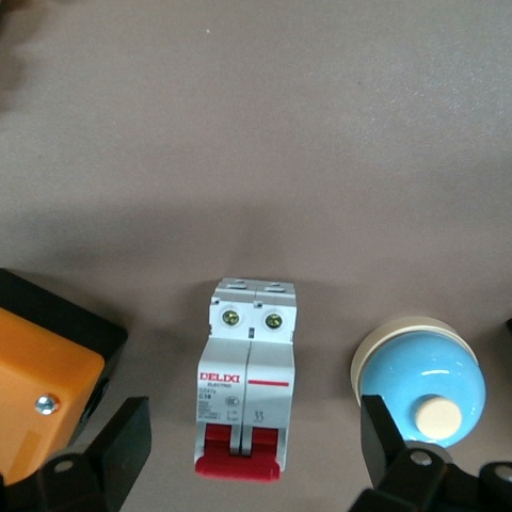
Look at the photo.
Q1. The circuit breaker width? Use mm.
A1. 36 mm.

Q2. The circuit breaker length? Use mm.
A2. 85 mm.

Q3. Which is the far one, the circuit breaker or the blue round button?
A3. The blue round button.

